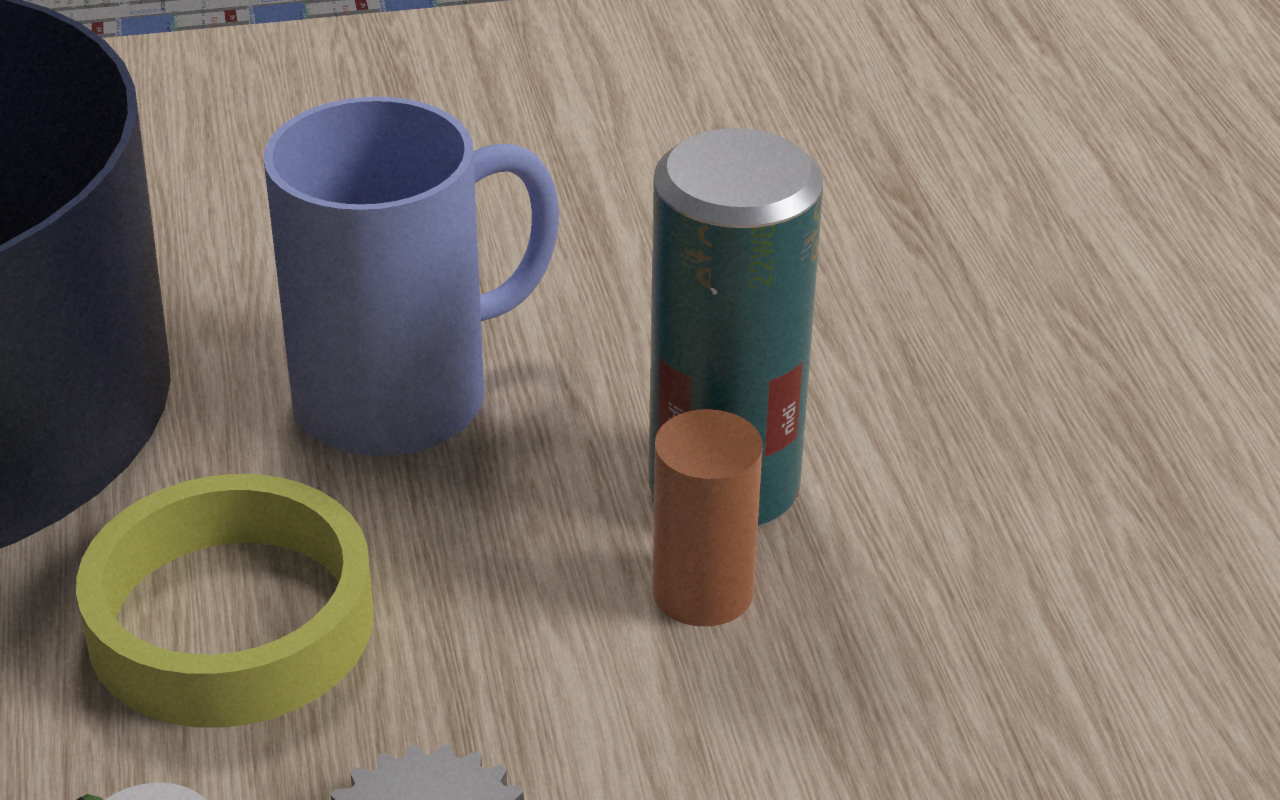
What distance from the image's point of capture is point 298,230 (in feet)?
2.359

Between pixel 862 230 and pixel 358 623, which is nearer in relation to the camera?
pixel 358 623

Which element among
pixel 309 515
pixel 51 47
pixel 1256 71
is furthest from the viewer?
pixel 1256 71

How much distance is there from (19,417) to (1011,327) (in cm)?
37.0

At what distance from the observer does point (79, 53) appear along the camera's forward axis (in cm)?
78.2

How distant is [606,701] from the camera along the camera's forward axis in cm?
68.0

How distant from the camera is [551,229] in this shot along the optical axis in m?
0.789

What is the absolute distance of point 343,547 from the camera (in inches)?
27.52

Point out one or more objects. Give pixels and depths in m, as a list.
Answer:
- cylinder (705, 516): 0.676 m

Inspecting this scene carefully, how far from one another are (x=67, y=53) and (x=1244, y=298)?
1.504 ft

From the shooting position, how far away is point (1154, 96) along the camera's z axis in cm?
96.9

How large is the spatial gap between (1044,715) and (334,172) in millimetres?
310

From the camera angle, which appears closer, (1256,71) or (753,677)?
(753,677)

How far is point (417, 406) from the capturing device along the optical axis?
2.497 ft

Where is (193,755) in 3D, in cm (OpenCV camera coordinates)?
(-13.6, 10.9, 66.1)

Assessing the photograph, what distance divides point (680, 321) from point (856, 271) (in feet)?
0.625

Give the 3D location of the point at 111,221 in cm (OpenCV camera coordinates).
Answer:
(-17.4, -5.9, 71.2)

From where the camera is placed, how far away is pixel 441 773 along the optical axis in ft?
2.094
